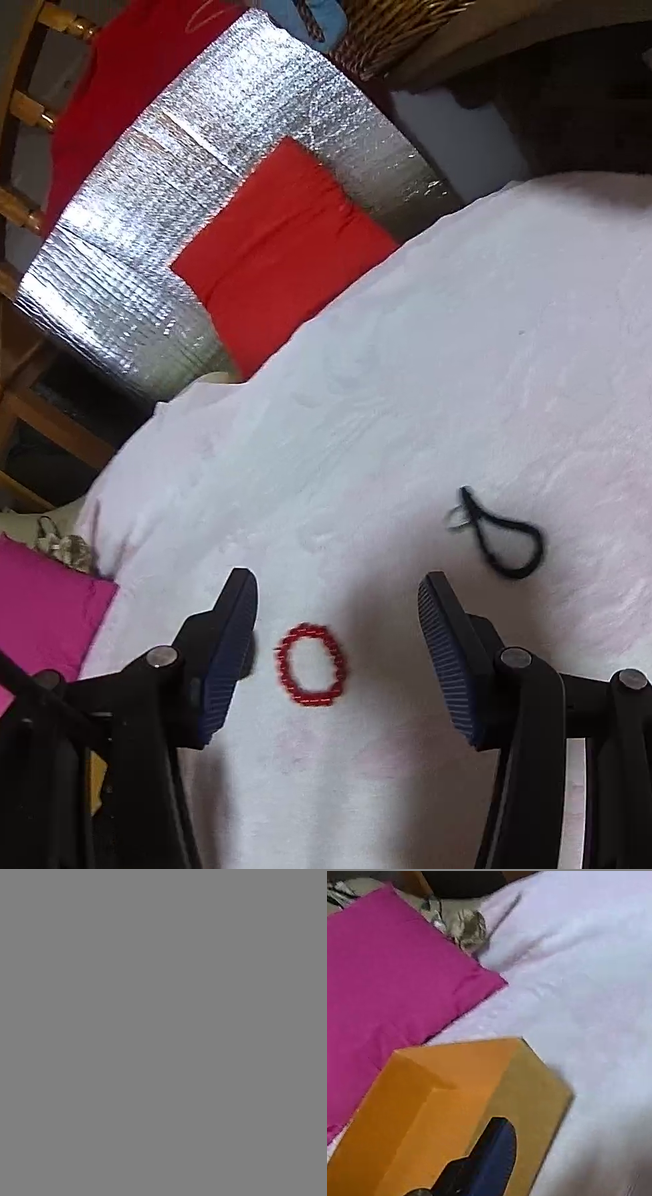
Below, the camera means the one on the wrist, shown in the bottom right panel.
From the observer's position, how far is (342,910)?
0.68 meters

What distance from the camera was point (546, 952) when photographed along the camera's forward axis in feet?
1.99

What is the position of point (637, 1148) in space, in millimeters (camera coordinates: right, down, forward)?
(86, 71, 208)

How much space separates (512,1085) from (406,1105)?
0.652ft

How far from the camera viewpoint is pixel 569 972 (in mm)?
474

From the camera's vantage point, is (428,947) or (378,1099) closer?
(378,1099)

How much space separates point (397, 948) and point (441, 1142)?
1.250 ft

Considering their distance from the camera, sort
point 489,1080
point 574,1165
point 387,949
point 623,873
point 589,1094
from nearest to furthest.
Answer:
point 574,1165
point 589,1094
point 489,1080
point 623,873
point 387,949

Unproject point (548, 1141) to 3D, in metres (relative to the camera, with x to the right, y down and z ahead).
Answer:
(0.038, 0.074, 0.251)

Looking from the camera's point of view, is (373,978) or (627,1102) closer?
(627,1102)

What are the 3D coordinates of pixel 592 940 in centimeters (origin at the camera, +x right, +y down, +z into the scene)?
(14.9, -14.0, 53.3)

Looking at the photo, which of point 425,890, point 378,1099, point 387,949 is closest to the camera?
point 378,1099

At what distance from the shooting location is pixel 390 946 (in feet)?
2.02

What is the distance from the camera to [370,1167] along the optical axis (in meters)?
0.36

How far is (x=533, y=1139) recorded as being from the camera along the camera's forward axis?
241mm

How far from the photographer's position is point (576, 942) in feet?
1.83

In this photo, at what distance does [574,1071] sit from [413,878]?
1017 mm

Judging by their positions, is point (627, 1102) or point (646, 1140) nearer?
point (646, 1140)

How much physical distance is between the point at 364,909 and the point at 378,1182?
510mm

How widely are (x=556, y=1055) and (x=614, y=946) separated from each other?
204mm

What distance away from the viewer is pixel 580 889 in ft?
1.96

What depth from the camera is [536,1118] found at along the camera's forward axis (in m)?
0.24

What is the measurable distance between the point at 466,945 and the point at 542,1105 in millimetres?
478
